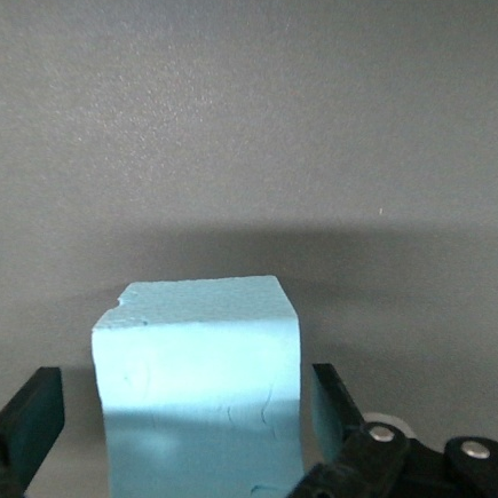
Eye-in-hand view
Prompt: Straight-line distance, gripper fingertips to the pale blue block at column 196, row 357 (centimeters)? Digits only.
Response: 5.6

